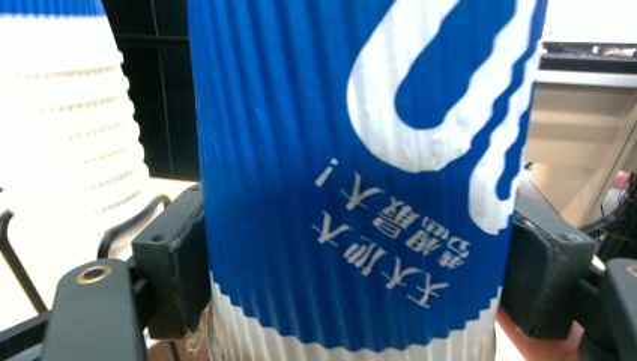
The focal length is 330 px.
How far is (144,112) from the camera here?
130.6 cm

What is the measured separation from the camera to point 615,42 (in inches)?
58.30

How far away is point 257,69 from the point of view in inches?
1.81

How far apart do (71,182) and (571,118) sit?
5.530 feet

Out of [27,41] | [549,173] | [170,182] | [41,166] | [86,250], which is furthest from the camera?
[549,173]

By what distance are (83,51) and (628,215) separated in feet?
4.89

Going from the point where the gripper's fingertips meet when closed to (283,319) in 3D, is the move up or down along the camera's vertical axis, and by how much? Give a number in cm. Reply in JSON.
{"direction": "down", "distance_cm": 1.8}

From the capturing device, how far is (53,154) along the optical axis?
6.65 inches

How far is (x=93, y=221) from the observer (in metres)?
0.19

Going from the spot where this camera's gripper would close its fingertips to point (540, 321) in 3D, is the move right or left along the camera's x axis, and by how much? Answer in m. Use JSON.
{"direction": "right", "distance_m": 0.038}

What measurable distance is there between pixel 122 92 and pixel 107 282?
16.7 centimetres

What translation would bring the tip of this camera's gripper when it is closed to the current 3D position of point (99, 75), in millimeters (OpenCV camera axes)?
(-125, -62, 61)

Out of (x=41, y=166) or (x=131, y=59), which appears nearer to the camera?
(x=41, y=166)

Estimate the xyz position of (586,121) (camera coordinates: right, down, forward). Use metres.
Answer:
(1.115, -0.245, 1.343)

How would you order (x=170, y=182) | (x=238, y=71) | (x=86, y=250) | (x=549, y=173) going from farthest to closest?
1. (x=549, y=173)
2. (x=170, y=182)
3. (x=86, y=250)
4. (x=238, y=71)

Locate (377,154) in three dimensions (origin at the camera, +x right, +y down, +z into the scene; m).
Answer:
(0.009, -0.004, 0.048)

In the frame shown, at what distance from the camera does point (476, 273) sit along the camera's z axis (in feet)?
0.19

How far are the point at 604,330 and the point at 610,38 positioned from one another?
2023 millimetres

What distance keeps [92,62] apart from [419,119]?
0.612ft

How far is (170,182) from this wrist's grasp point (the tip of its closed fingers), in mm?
473

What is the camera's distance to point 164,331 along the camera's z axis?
71 mm

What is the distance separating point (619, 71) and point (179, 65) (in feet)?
4.84

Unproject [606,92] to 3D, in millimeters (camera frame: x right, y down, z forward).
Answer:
(1140, -346, 1281)

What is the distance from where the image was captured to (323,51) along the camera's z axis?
0.04m

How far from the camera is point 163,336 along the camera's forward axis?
0.07 meters

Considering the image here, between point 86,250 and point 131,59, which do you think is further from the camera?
point 131,59

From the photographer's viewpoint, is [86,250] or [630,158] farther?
[630,158]
